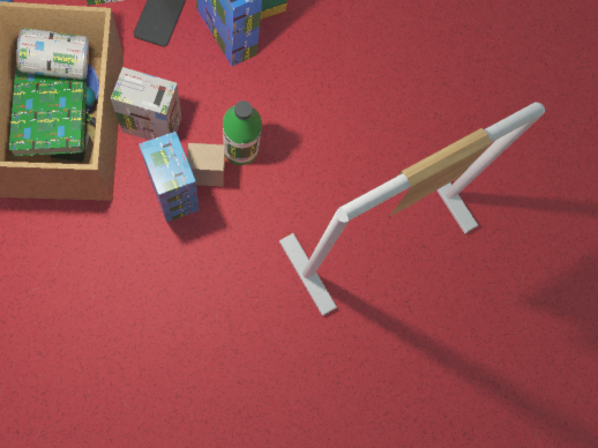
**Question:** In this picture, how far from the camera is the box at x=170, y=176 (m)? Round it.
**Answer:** 1.1 m

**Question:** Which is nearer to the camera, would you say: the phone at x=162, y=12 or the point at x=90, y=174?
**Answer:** the point at x=90, y=174

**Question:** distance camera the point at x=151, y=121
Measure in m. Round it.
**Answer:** 1.2 m

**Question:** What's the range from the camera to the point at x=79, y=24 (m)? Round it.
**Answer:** 1.2 m

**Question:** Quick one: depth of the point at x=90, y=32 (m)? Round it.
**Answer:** 1.3 m

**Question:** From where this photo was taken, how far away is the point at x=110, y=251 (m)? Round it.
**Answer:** 1.3 m

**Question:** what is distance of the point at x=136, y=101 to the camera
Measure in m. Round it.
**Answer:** 1.2 m

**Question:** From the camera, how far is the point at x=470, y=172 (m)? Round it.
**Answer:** 1.2 m

